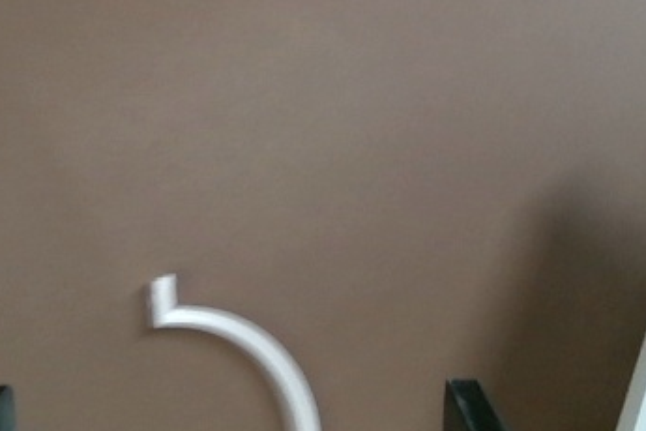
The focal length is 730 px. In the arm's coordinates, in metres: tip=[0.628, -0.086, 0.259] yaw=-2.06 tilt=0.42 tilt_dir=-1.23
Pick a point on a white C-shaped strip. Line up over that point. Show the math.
White C-shaped strip: at (167, 313)
Where the gripper would land: (129, 334)
Error right in the picture ≈ 0.019 m
Error up in the picture ≈ 0.011 m
Picture right, in the arm's axes = (cos(yaw), sin(yaw)) = (cos(-2.06), sin(-2.06)) = (-0.470, -0.883)
Picture up, in the arm's axes = (-sin(yaw), cos(yaw)) = (0.883, -0.470)
Move = error right × picture right + error up × picture up = 0.019 × (-0.470, -0.883) + 0.011 × (0.883, -0.470) = (0.001, -0.022) m
New position = tip + move = (0.628, -0.086) + (0.001, -0.022) = (0.629, -0.108) m
Length of the move = √(0.001² + (-0.022)²) = 0.022 m
Already lined up (within 0.02 m)? 0.022 ≥ 0.02, so no
